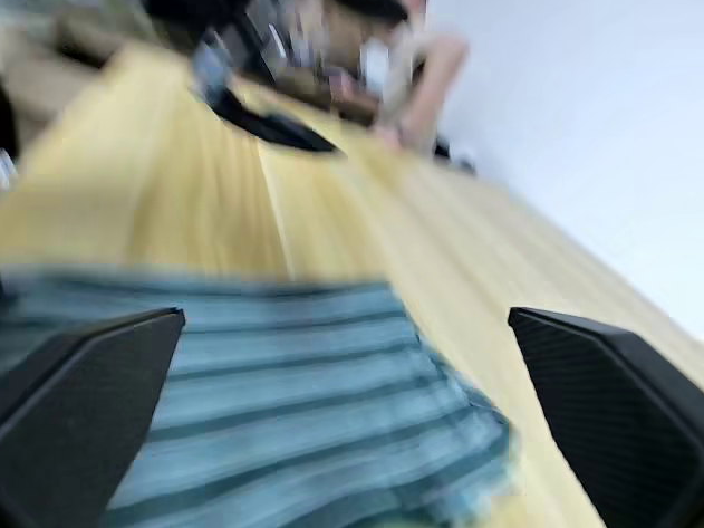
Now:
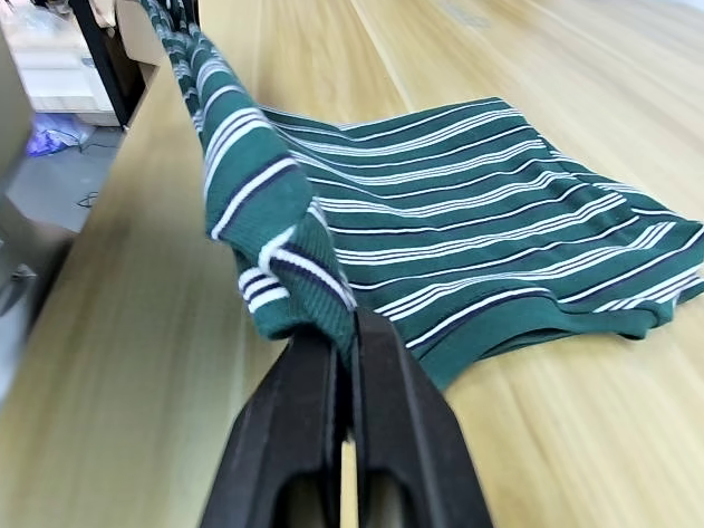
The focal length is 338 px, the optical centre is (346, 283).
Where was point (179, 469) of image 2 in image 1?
out of view
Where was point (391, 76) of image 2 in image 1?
[276, 222]
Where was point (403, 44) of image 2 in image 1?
[293, 190]
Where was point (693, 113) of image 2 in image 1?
[500, 296]
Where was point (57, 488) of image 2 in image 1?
out of view
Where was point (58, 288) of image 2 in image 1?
out of view
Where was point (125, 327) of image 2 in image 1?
out of view
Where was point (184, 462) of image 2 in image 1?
out of view
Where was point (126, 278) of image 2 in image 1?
out of view
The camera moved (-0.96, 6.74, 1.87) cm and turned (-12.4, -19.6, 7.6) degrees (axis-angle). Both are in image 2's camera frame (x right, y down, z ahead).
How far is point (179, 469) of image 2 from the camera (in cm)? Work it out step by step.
Match in image 1: out of view, so can't triangulate
Depth: about 13.1 cm
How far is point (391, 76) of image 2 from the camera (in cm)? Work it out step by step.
Match in image 1: (276, 222)
Lens distortion: small
Corrected for the turn = (276, 222) rotated by (12.4, 19.6, -7.6) degrees = (379, 146)
Shift in y = 146 - 76 = 70 px
Pixels from centre = 146 - 283 = -137 px
Depth = (focal length * move down - pixels from centre * move ahead) / shift = (338 * 6.74 - (-137) * 1.87) / 70 = (2278.12 - (-256.19)) / 70 = 2534.31 / 70 = 36.2 cm
